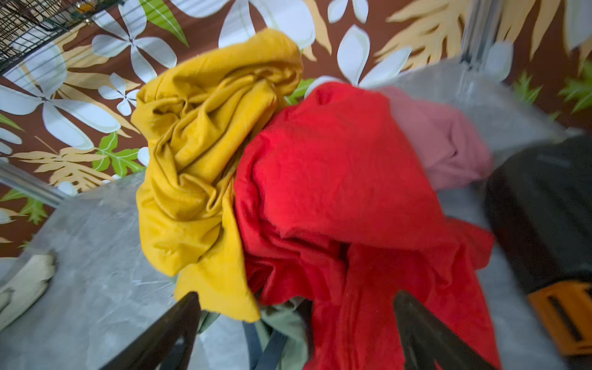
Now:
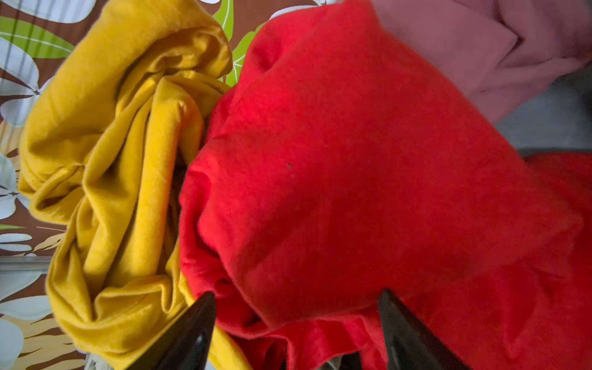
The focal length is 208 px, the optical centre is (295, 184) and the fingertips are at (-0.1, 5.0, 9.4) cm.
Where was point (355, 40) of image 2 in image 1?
[376, 113]
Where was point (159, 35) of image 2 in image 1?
[276, 59]
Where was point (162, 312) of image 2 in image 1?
[205, 209]
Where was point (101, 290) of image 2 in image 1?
[183, 173]
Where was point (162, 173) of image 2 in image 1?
[247, 127]
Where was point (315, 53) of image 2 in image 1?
[353, 109]
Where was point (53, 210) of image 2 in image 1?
[155, 118]
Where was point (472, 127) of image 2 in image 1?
[422, 182]
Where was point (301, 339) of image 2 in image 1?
[280, 273]
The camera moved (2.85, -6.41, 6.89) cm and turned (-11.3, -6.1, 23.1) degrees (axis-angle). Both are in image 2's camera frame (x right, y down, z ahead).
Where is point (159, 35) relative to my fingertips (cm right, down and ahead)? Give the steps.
Match in image 1: (276, 59)
Lens distortion: small, but non-square pixels can throw off triangulation
Depth ≈ 12.3 cm
Right of the camera ≈ -8.1 cm
Down from the camera ≈ -8.2 cm
From the fingertips = (right, down, depth) - fingertips = (-8.1, -8.2, 12.3) - (-0.1, 5.0, 9.4) = (-8.0, -13.2, 2.9) cm
Is that point where the fingertips would close? no
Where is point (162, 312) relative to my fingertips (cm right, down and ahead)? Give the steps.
Match in image 1: (205, 209)
Lens distortion: small
Without the rotation = (205, 209) rotated by (11.3, 6.1, -23.1) degrees = (239, 196)
Disparity in y = 196 - 312 = -116 px
Pixels from centre = 196 - 184 = 12 px
Depth = (focal length · move down - pixels from centre · move ahead) / disparity = (208 · (-6.41) - 12 · 6.89) / (-116) = (-1333.28 - 82.68) / (-116) = -1415.96 / (-116) = 12.2 cm
Right of the camera ≈ -7.8 cm
Down from the camera ≈ 7.0 cm
From the fingertips = (right, down, depth) - fingertips = (-7.8, 7.0, 12.2) - (-0.1, 5.0, 9.4) = (-7.7, 2.0, 2.8) cm
Is that point where the fingertips would close? no
